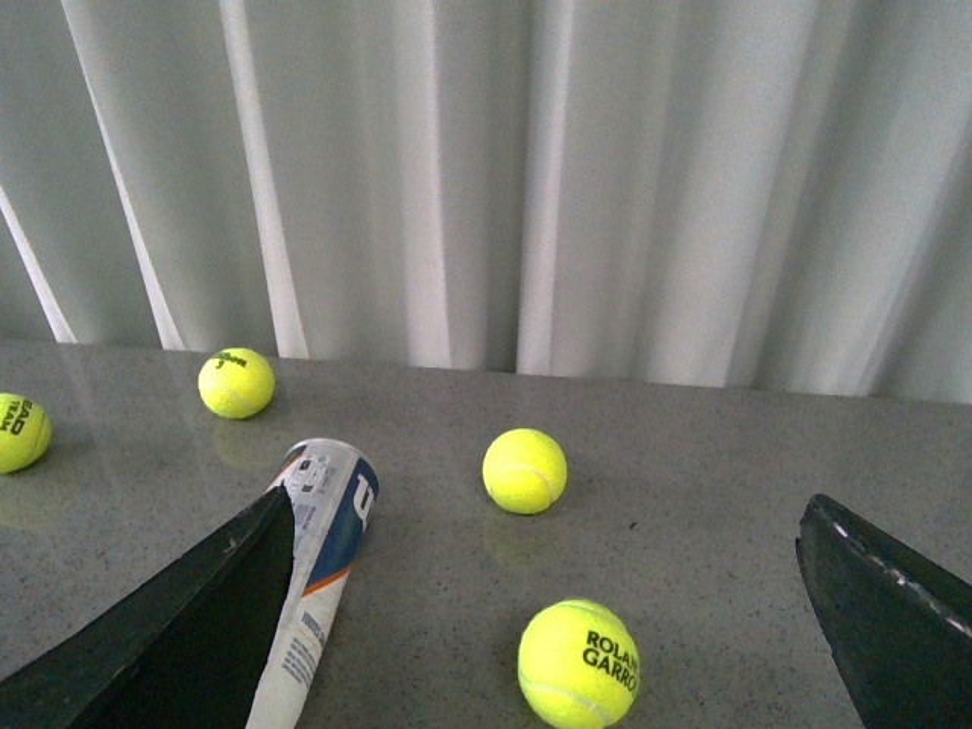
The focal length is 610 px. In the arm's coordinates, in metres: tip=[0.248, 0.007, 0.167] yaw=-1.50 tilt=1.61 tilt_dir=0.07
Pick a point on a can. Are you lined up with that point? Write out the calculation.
Can: at (328, 479)
Where the gripper would land, going straight down: below the picture
Error right in the picture ≈ -0.119 m
Error up in the picture ≈ 0.251 m
Picture right, in the arm's axes = (cos(yaw), sin(yaw)) = (cos(-1.50), sin(-1.50)) = (0.071, -0.997)
Picture up, in the arm's axes = (-sin(yaw), cos(yaw)) = (0.997, 0.071)
Move = error right * picture right + error up * picture up = -0.119 * (0.071, -0.997) + 0.251 * (0.997, 0.071) = (0.242, 0.136) m
Goal = tip + move = (0.248, 0.007) + (0.242, 0.136) = (0.490, 0.143) m
Distance to move = sqrt(0.242^2 + 0.136^2) = 0.278 m
Lined up (within 0.02 m)? 0.278 >= 0.02, so no
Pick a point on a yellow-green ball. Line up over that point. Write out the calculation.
Yellow-green ball: at (524, 463)
Where the gripper would land, going straight down: below the picture
Error right in the picture ≈ 0.017 m
Error up in the picture ≈ 0.294 m
Picture right, in the arm's axes = (cos(yaw), sin(yaw)) = (cos(-1.50), sin(-1.50)) = (0.071, -0.997)
Picture up, in the arm's axes = (-sin(yaw), cos(yaw)) = (0.997, 0.071)
Move = error right * picture right + error up * picture up = 0.017 * (0.071, -0.997) + 0.294 * (0.997, 0.071) = (0.294, 0.004) m
Goal = tip + move = (0.248, 0.007) + (0.294, 0.004) = (0.542, 0.011) m
Distance to move = sqrt(0.294^2 + 0.004^2) = 0.294 m
Lined up before the move (within 0.02 m)? 0.294 >= 0.02, so no
